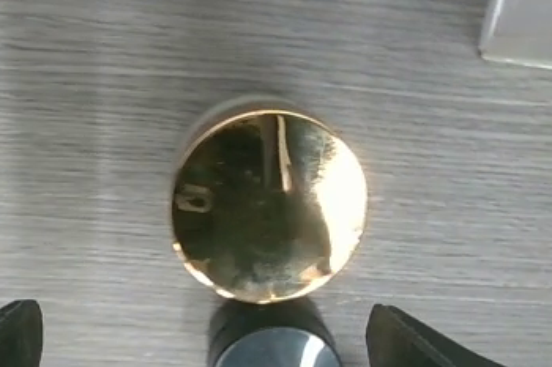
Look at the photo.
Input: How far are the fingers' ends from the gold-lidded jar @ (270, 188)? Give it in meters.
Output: 0.041
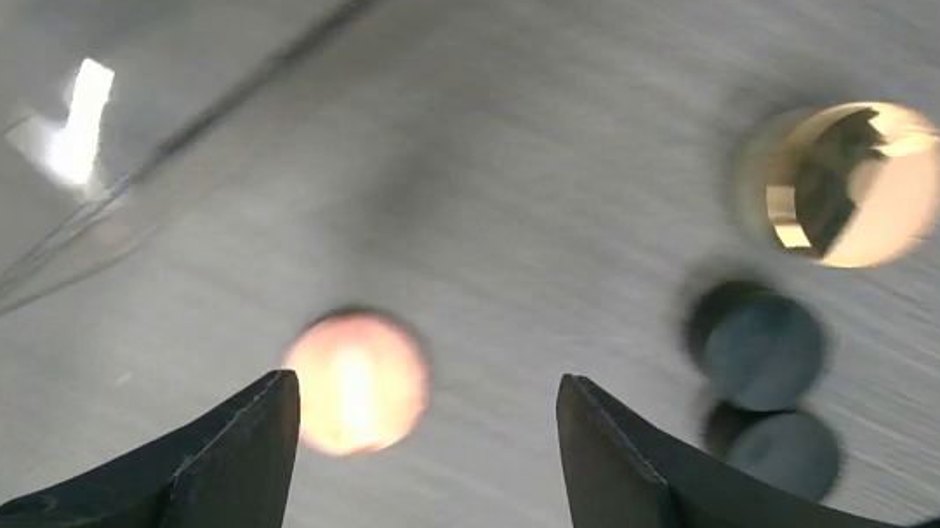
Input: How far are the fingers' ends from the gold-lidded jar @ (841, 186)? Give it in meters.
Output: 0.166
